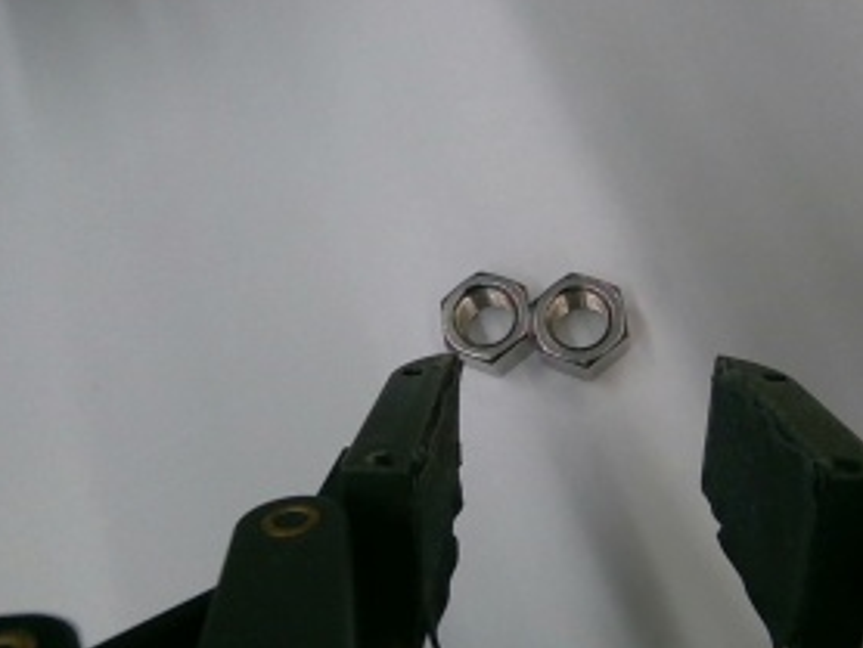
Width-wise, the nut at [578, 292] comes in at 2 cm.
